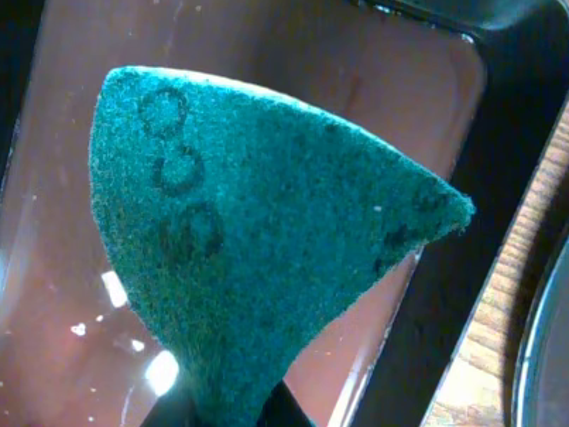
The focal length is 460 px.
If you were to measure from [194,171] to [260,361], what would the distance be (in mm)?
32

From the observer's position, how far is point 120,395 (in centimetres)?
19.4

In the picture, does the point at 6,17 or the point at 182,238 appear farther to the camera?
the point at 6,17

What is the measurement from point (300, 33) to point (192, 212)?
0.421 feet

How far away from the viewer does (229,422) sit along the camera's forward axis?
0.074 metres

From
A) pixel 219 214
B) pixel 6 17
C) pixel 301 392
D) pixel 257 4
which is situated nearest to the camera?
pixel 219 214

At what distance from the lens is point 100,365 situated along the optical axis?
0.626ft

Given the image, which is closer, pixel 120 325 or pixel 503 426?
pixel 120 325

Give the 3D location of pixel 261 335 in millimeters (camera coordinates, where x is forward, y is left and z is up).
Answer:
(73, 4, -19)

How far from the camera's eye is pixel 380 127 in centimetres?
18.7

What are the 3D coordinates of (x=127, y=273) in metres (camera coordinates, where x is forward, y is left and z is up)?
(0.078, 0.028, -0.011)

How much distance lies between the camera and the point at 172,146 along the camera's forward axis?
0.229ft

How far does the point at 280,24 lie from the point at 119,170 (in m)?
0.123

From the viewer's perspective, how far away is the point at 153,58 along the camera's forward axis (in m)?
0.172

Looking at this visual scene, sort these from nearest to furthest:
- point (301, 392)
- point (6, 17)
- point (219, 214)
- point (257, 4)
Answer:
point (219, 214) < point (6, 17) < point (257, 4) < point (301, 392)

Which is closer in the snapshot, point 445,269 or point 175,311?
point 175,311

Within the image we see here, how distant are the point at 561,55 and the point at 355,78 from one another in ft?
0.213

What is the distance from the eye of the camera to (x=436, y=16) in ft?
0.591

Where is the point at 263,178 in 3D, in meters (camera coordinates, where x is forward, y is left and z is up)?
(0.069, 0.003, 0.005)

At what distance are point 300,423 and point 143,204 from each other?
4.3 cm

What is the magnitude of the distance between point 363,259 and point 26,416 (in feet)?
0.636

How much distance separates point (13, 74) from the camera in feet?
0.524

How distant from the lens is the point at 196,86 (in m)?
0.069
